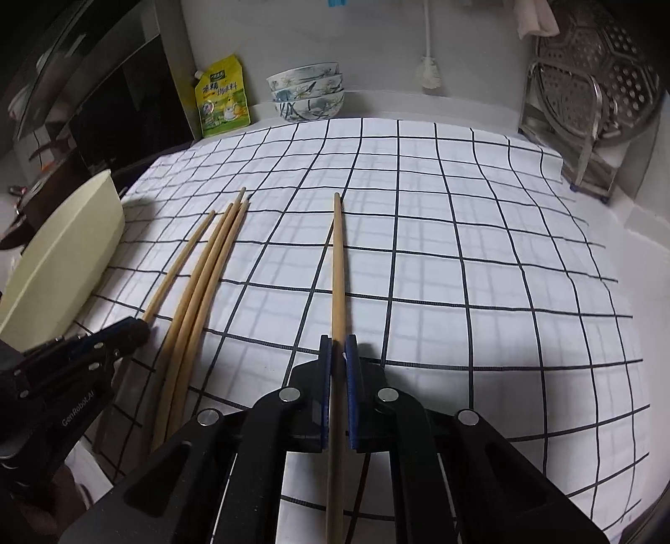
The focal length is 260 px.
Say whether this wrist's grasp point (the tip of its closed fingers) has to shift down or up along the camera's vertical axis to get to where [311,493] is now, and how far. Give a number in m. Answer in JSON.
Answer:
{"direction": "down", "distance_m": 0.056}

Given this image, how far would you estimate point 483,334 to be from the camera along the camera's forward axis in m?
0.125

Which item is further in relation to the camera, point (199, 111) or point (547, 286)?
point (199, 111)

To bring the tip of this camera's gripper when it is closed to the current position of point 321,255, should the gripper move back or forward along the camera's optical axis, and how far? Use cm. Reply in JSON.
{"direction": "forward", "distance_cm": 4.5}

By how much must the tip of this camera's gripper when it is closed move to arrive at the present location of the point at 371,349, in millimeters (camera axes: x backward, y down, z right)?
(-1, -3, 17)

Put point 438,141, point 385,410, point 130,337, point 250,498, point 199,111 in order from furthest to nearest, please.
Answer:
point 199,111, point 438,141, point 130,337, point 385,410, point 250,498

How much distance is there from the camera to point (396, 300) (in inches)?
5.77

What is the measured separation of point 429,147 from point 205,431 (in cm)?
32.6

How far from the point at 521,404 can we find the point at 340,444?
0.308ft

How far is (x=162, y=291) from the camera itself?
171 millimetres

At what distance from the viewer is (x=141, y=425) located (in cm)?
10.7

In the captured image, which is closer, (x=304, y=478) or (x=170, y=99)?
(x=304, y=478)

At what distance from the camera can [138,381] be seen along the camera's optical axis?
4.96 inches

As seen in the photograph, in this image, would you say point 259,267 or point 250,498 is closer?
point 250,498

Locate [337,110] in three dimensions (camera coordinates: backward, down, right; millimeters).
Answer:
(-334, -273, 1)

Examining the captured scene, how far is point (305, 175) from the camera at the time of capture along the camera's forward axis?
0.249 meters

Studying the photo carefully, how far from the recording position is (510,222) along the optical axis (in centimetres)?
17.5

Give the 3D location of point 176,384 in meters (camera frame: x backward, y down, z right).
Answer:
(-0.122, 0.058, -0.094)

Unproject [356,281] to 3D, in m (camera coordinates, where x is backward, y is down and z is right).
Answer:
(-0.158, -0.003, 0.013)

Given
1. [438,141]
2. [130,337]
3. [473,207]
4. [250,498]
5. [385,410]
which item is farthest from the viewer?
[438,141]

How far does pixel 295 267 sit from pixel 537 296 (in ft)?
0.543

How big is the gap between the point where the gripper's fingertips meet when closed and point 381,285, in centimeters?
5.2

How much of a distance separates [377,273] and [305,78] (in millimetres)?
309

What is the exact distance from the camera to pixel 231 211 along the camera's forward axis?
0.217 metres

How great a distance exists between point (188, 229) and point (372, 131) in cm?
24.5

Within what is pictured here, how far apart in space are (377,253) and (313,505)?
0.153 metres

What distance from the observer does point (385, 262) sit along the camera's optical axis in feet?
0.542
